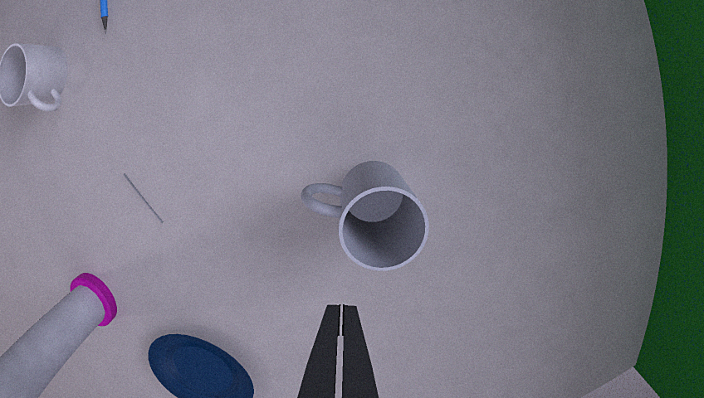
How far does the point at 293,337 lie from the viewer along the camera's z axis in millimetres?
418

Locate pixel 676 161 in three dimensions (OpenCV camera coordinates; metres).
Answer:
(0.501, -0.058, 0.335)

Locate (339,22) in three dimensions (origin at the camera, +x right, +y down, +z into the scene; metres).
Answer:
(-0.013, -0.182, 0.309)

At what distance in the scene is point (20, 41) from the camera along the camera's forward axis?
281 millimetres

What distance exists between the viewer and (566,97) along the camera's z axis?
0.332 meters

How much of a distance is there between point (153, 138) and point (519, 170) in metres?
0.434

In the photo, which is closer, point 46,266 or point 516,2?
point 516,2

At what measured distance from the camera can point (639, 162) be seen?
356 mm

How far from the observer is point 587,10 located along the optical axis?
29.8cm

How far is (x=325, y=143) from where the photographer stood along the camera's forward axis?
0.345 metres

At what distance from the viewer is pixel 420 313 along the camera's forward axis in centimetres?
41.0

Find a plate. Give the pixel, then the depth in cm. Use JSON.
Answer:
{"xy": [198, 369], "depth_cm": 43.4}

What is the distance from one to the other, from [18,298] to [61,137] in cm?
41.5

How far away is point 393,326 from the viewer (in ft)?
1.362

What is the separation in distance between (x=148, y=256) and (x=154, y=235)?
0.123 feet

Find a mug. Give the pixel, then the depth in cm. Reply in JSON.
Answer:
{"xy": [375, 216], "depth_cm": 36.6}

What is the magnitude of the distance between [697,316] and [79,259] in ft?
3.293

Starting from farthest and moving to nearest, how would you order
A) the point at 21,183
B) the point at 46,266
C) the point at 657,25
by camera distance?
1. the point at 46,266
2. the point at 21,183
3. the point at 657,25

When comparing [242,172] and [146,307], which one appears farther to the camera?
[146,307]
